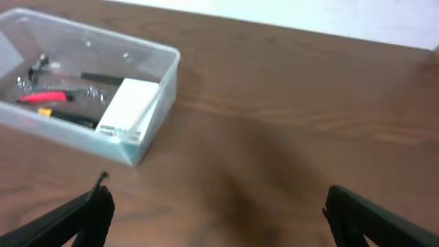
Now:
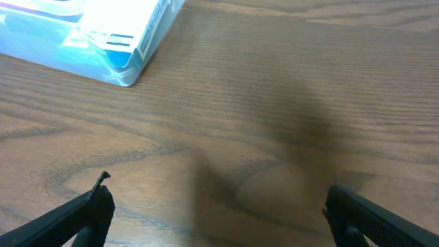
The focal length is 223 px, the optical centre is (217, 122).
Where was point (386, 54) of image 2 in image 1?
[303, 145]
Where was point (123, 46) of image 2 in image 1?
[134, 141]
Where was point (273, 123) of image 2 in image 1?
[229, 193]
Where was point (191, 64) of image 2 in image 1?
[177, 149]
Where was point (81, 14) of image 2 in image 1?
[105, 114]
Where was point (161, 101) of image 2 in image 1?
[157, 176]
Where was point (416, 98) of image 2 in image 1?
[318, 176]
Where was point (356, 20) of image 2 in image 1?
[287, 119]
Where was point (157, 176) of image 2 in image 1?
[153, 231]
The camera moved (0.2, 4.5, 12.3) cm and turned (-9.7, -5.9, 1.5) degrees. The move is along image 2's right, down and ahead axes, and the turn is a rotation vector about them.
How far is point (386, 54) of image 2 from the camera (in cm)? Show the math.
In image 1: (303, 145)
Lens distortion: small
Without the rotation = (303, 145) rotated by (9.7, 5.9, -1.5) degrees = (330, 105)
Disparity in x = 330 - 386 = -56 px
Pixels from centre = 330 - 217 = 113 px
Depth = (focal length * move right - pixels from centre * move ahead) / disparity = (223 * 0.2 - 113 * 12.3) / (-56) = (44.6 - 1389.9) / (-56) = -1345.3 / (-56) = 24.0 cm
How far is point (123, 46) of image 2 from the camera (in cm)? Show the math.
In image 1: (134, 141)
Lens distortion: small
Without the rotation = (134, 141) rotated by (9.7, 5.9, -1.5) degrees = (159, 105)
Disparity in y = 105 - 46 = 59 px
Pixels from centre = 105 - 122 = -17 px
Depth = (focal length * move down - pixels from centre * move ahead) / disparity = (223 * 4.5 - (-17) * 12.3) / 59 = (1003.5 - (-209.1)) / 59 = 1212.6 / 59 = 20.6 cm
